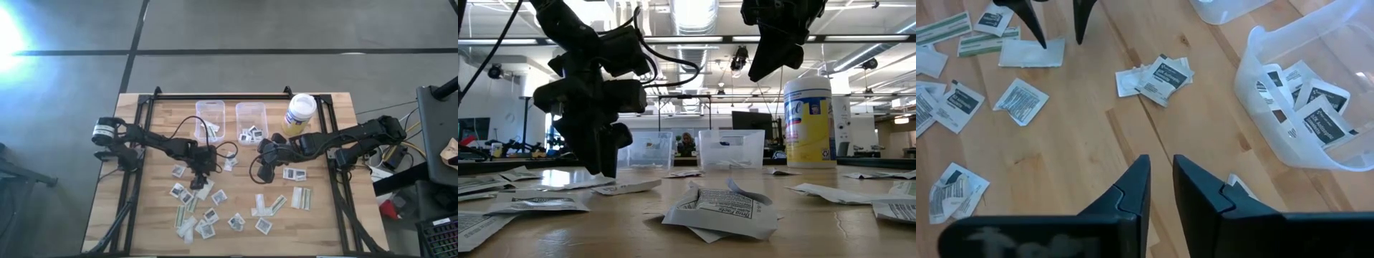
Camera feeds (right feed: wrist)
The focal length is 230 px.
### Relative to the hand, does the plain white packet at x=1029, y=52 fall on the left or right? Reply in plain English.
Measured against the claw, the plain white packet at x=1029, y=52 lies left.

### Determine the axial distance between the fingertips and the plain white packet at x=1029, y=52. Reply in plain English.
The gripper's remaining advance to be level with the plain white packet at x=1029, y=52 is 9.0 inches.

